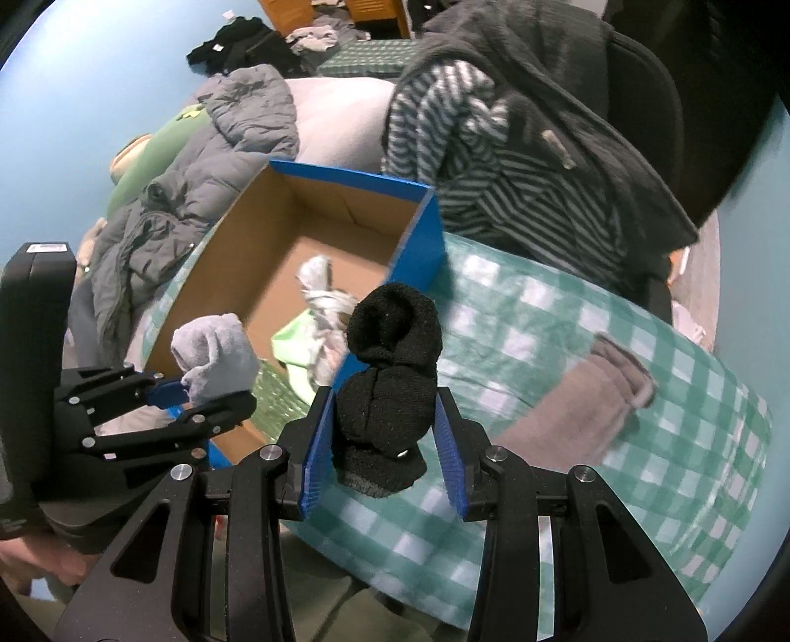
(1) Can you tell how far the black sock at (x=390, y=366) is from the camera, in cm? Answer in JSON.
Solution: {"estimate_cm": 11.0}
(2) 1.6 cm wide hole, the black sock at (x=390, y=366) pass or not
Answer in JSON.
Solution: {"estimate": false}
